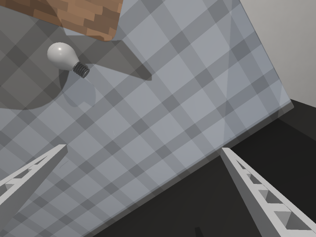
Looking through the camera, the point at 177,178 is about 289 millimeters away.
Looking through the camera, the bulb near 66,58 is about 191 millimeters away.
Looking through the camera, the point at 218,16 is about 205 millimeters away.
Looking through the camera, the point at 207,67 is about 226 millimeters away.
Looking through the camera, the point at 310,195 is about 160 millimeters away.
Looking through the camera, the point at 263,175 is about 204 millimeters away.
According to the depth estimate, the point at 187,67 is 225 millimeters from the camera.
